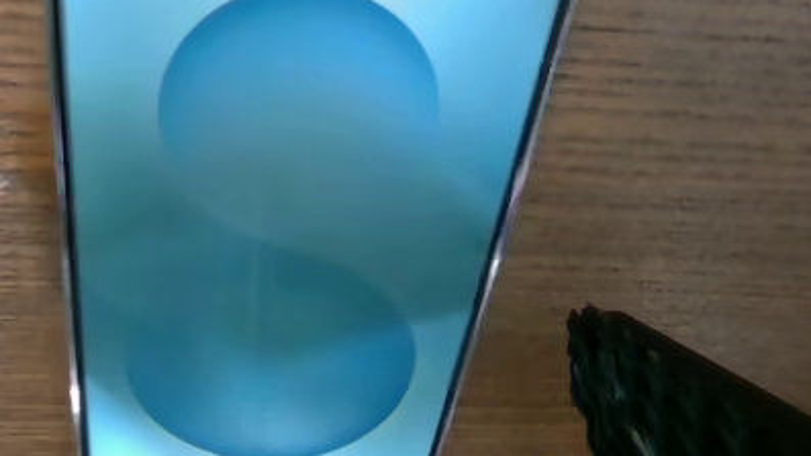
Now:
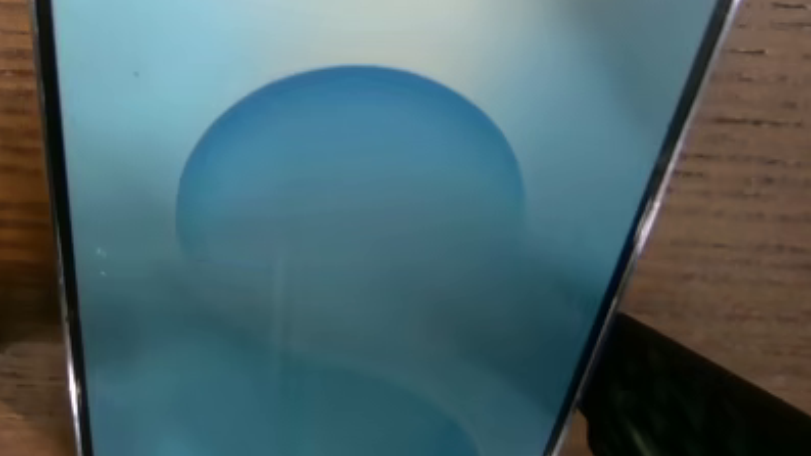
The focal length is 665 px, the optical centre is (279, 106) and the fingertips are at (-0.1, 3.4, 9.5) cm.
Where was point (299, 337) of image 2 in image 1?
[250, 225]
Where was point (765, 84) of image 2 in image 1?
out of view
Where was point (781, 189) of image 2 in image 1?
[640, 88]
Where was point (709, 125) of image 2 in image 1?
[577, 33]
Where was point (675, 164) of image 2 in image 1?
[554, 68]
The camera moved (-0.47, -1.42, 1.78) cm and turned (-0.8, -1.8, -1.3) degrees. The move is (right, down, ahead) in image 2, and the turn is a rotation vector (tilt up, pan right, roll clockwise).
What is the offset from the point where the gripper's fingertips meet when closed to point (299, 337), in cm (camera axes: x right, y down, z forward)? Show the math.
Match in image 1: (250, 225)
Lens distortion: small
Without the rotation = (250, 225) rotated by (0.8, 1.8, 1.3) degrees = (268, 215)
Disparity in y = 215 - 337 = -122 px
Pixels from centre = 215 - 106 = 109 px
Depth = (focal length × move down - pixels from centre × move ahead) / disparity = (665 × (-1.42) - 109 × 1.78) / (-122) = (-944.3 - 194.02) / (-122) = -1138.32 / (-122) = 9.3 cm
Right of the camera = (x - centre x) × depth / focal length = (299 - 279) × 9.3 / 665 = 0.3 cm
Down from the camera = (y - centre y) × depth / focal length = (337 - 106) × 9.3 / 665 = 3.2 cm
From the fingertips = (right, down, depth) - fingertips = (0.3, 3.2, 9.3) - (-0.1, 3.4, 9.5) = (0.4, -0.2, -0.2) cm
Would the fingertips close on that exact spot? yes
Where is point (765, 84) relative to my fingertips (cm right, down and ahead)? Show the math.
Match in image 1: out of view, so can't triangulate
Depth ≈ 8.1 cm
Right of the camera = (x - centre x) × depth / focal length = (765 - 279) × 8.1 / 665 = 5.9 cm
Down from the camera = (y - centre y) × depth / focal length = (84 - 106) × 8.1 / 665 = -0.3 cm
From the fingertips = (right, down, depth) - fingertips = (5.9, -0.3, 8.1) - (-0.1, 3.4, 9.5) = (6.0, -3.7, -1.4) cm
Would the fingertips close on that exact spot? no
